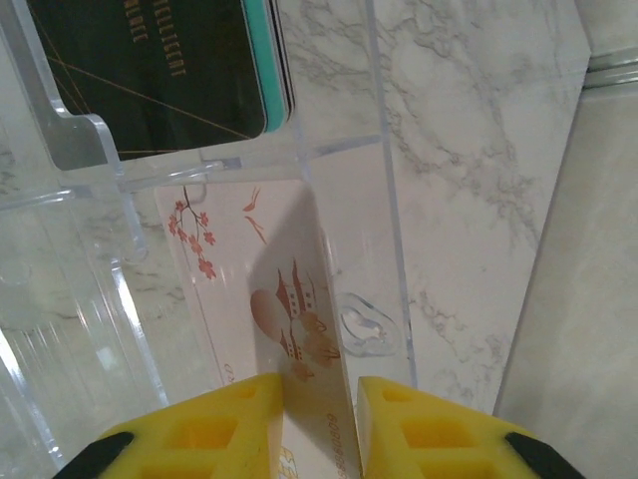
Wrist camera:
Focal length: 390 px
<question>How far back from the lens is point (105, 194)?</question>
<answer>0.135 m.</answer>
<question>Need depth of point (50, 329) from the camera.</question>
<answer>0.130 m.</answer>
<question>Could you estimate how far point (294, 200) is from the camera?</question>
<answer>0.073 m.</answer>
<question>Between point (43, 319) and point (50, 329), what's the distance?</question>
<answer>0.004 m.</answer>
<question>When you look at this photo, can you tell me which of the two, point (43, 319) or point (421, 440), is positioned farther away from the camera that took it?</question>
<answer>Point (43, 319).</answer>
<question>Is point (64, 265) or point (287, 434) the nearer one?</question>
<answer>Point (287, 434).</answer>
